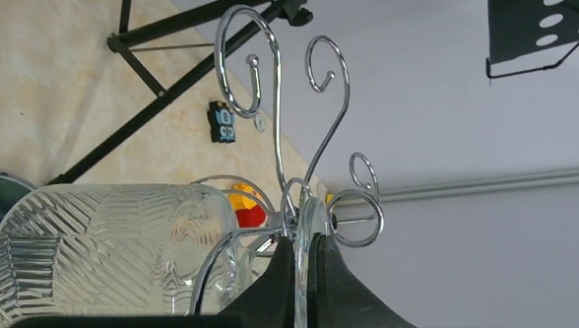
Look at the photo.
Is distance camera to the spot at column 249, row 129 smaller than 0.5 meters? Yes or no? no
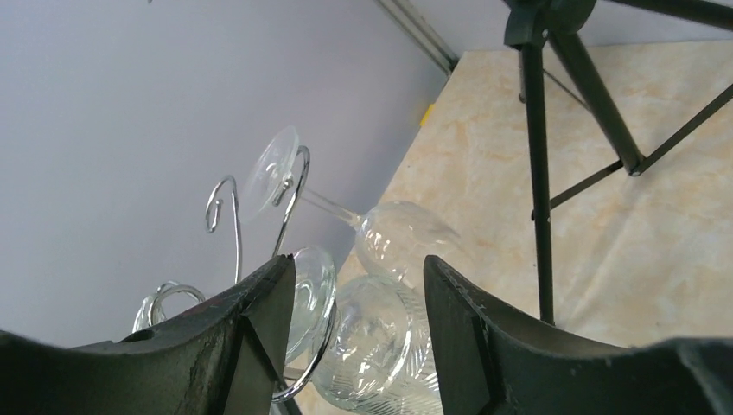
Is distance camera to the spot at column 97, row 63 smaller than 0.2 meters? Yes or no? no
